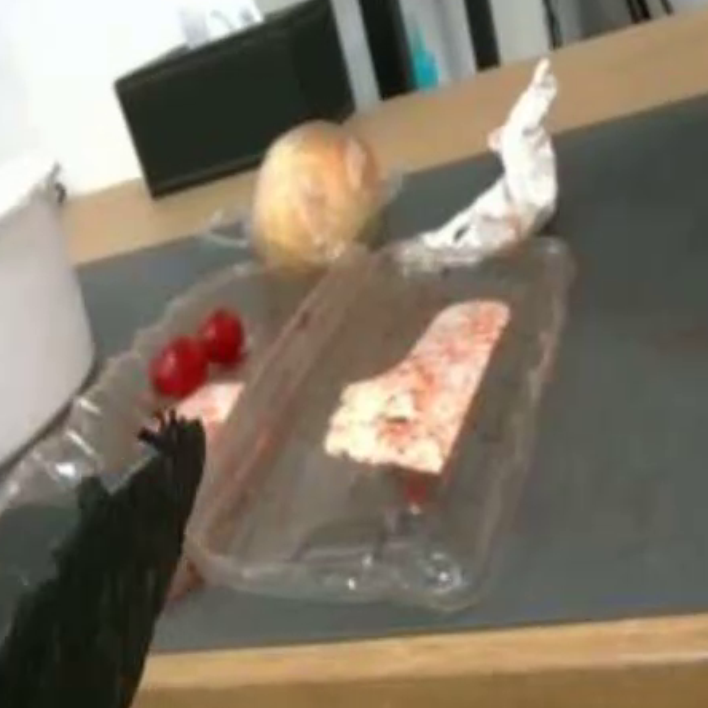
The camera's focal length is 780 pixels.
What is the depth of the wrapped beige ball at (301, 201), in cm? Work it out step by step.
Actual size ~ 8.9 cm
Opposite edges: (248, 235), (375, 156)
Size in the image = sqrt((375 - 248)**2 + (235 - 156)**2) = 150 px
Depth = focal length * actual size / size in the image = 780 * 8.9 / 150 = 46.3 cm
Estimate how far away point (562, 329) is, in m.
0.35
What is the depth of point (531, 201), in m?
0.45
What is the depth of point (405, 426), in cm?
31.2
